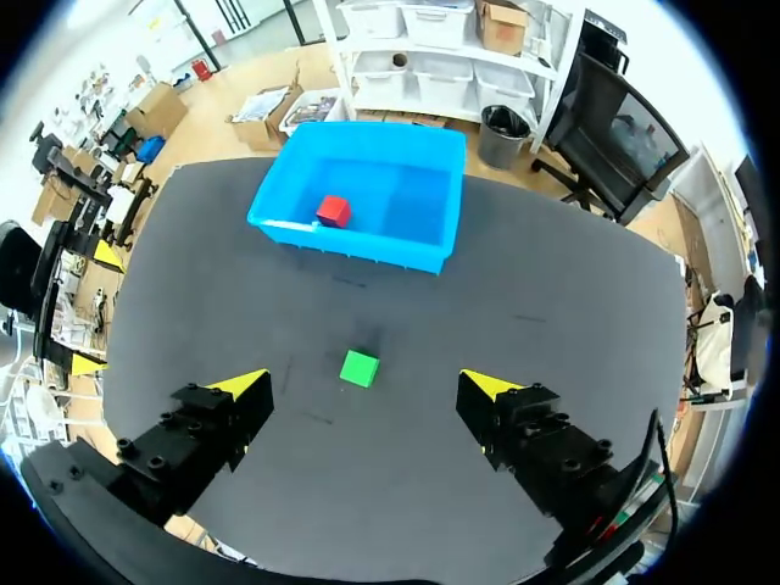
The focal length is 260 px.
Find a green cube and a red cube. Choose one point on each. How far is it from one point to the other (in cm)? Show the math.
Green cube: at (358, 371), depth ≈ 23.7 cm
Red cube: at (334, 212), depth ≈ 29.0 cm
Gap across the image ≈ 16.9 cm
Depth gap = 29.0 − 23.7 = 5.3 cm
Straight-line distance = √(gap across the image² + depth gap²) = √(16.9² + 5.3²) = 17.7 cm
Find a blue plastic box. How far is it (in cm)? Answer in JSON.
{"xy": [396, 173], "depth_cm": 32.8}
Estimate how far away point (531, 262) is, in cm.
27.0
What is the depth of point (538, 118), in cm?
100.4
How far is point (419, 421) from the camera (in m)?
0.24
